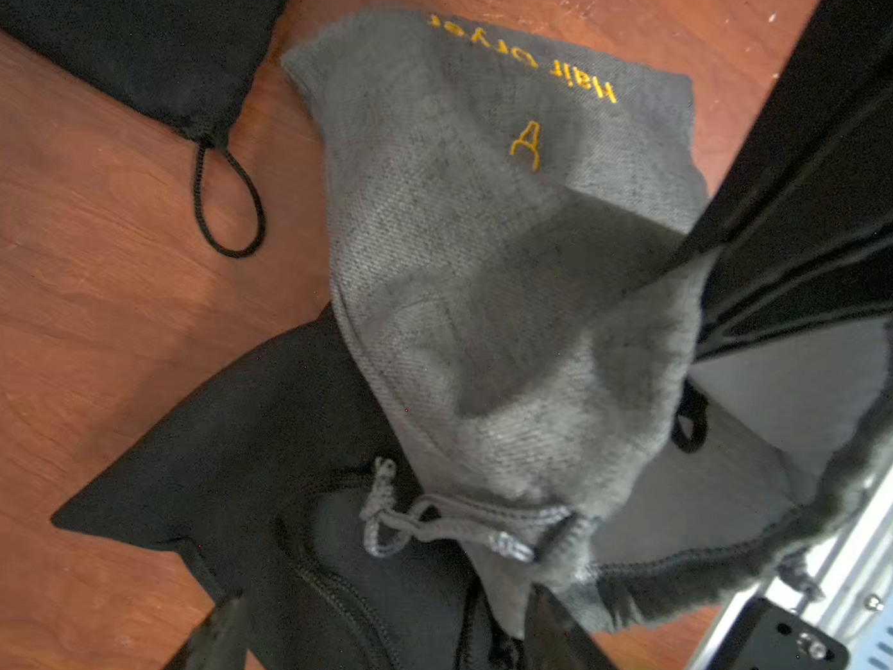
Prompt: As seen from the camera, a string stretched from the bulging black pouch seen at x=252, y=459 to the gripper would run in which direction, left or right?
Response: Right.

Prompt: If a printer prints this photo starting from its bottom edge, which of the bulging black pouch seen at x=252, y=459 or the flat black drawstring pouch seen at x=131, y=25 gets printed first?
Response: The bulging black pouch.

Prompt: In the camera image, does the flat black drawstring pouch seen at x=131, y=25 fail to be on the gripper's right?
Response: Yes.

